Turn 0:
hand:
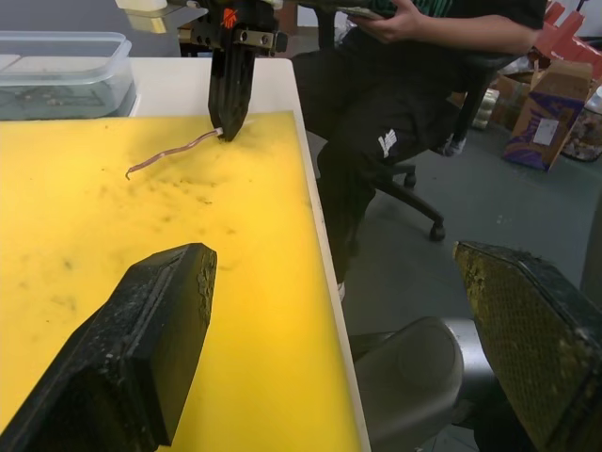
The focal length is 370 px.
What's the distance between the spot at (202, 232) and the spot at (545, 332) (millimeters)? Looks like 202 mm.
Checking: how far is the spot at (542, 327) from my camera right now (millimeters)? It's roughly 66 mm from the lens.
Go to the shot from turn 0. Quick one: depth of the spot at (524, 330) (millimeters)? I'd say 71 mm.
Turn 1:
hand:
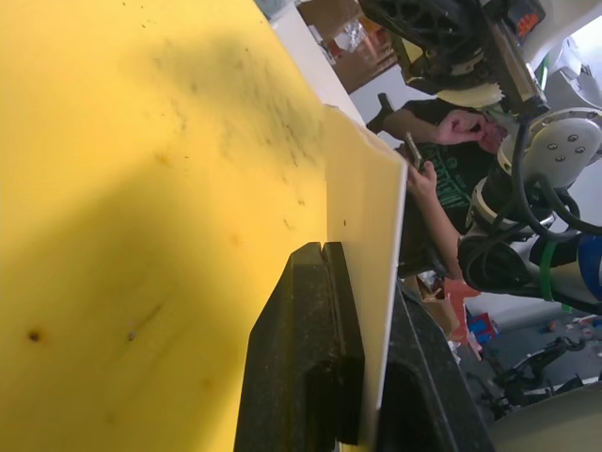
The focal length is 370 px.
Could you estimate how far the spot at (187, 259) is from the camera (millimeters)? 143 mm.
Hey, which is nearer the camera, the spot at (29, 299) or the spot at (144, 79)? The spot at (29, 299) is nearer the lens.
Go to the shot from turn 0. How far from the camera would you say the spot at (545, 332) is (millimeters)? Roughly 65 mm.
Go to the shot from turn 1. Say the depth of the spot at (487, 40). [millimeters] It's roughly 161 mm from the lens.
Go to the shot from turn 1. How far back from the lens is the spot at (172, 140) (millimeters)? That's 165 mm.
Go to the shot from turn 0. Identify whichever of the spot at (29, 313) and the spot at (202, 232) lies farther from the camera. the spot at (202, 232)
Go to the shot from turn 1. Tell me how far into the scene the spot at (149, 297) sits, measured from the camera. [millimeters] Somewhere near 122 mm.
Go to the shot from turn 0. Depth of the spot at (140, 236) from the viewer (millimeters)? Its depth is about 231 mm.
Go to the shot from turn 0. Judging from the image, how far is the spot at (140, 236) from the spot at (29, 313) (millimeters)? Close to 69 mm.
